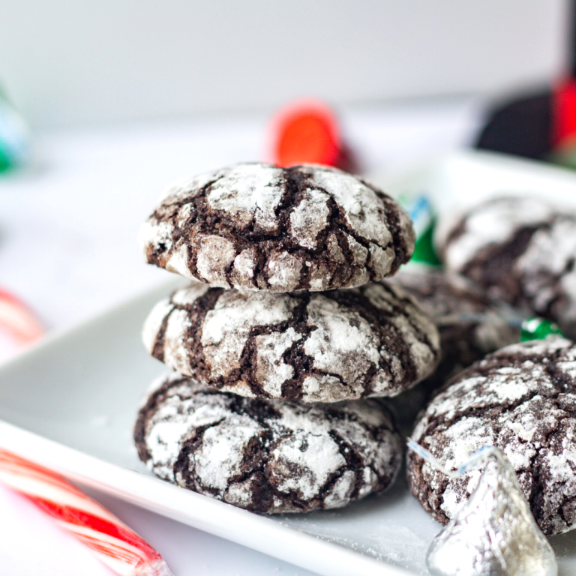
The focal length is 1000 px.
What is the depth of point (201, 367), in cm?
18.2
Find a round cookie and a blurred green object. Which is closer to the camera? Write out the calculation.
Round cookie: at (295, 341), depth ≈ 18.1 cm
Blurred green object: at (421, 227), depth ≈ 26.9 cm
Depths: 18.1 < 26.9
Closer: round cookie
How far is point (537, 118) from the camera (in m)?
0.368
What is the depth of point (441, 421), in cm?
18.8
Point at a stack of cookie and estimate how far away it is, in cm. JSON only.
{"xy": [279, 337], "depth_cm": 18.1}
